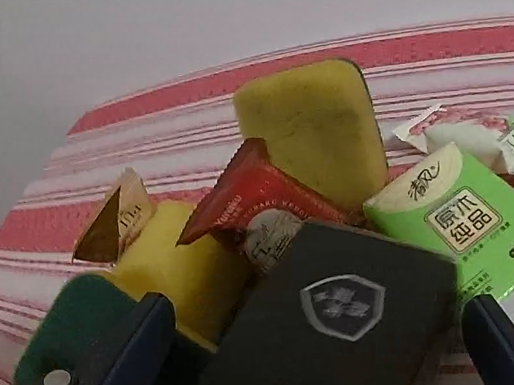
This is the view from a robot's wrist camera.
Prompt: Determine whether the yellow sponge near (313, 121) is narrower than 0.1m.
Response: Yep.

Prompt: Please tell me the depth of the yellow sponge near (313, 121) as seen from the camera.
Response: ~15.8cm.

